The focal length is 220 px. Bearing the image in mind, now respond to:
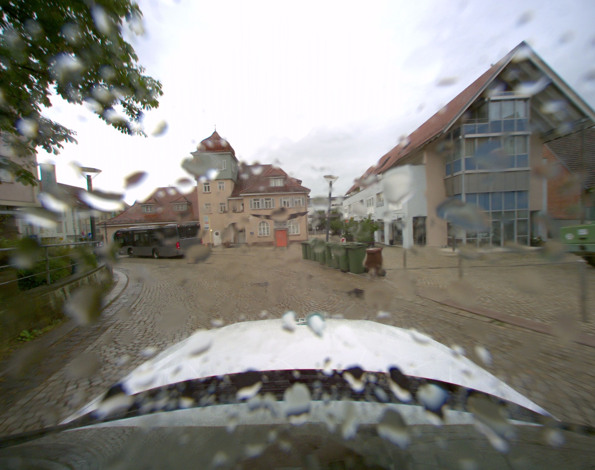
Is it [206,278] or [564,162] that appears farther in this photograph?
[564,162]

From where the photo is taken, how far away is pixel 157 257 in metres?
20.2

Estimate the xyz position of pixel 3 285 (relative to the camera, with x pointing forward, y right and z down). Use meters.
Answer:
(3.45, -4.62, 0.79)

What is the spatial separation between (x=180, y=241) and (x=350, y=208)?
107 feet

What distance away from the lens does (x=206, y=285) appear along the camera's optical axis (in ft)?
25.5

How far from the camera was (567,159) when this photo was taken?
2466 centimetres

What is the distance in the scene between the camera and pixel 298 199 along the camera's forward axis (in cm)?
3052

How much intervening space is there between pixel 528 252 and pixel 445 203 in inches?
256

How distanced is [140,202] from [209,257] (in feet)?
83.9

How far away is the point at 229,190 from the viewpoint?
3259 cm

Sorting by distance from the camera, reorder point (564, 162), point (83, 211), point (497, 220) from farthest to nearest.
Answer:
point (83, 211)
point (564, 162)
point (497, 220)

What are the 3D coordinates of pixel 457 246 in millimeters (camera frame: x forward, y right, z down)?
(18658, 13079, 1094)

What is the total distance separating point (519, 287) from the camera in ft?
17.2

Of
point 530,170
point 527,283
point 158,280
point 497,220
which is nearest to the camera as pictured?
point 527,283

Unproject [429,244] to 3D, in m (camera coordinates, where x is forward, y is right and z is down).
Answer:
(19.79, 11.39, 0.92)

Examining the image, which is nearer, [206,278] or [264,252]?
[206,278]

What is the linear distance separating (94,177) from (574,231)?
57.3 feet

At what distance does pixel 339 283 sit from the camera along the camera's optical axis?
721cm

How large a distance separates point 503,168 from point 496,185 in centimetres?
137

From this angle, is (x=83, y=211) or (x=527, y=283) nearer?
(x=527, y=283)

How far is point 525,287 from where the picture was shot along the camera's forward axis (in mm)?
5197

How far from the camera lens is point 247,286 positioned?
24.2 feet

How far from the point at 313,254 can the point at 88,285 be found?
29.8ft
